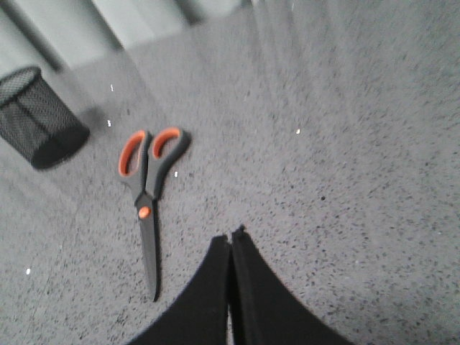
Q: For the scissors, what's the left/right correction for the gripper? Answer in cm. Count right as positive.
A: -8
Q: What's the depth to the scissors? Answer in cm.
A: 34
